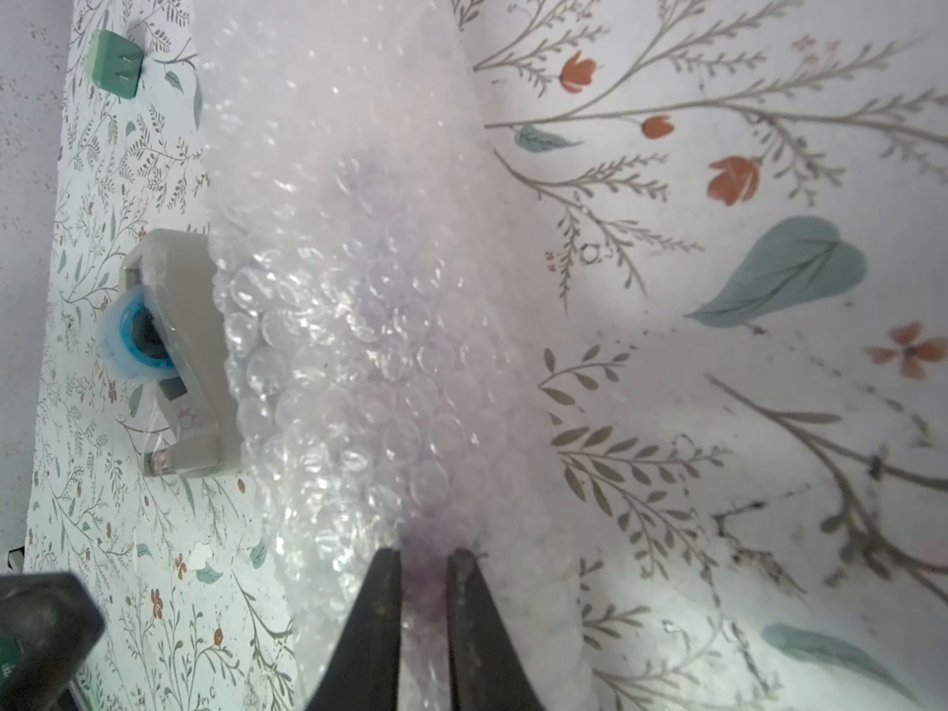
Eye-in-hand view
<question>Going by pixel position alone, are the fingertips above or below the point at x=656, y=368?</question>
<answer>below</answer>
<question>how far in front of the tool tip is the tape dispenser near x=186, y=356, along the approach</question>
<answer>110 mm</answer>
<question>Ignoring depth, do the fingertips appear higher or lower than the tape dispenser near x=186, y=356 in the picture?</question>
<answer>lower</answer>
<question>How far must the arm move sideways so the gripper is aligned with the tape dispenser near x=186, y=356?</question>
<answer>left: 113 mm</answer>
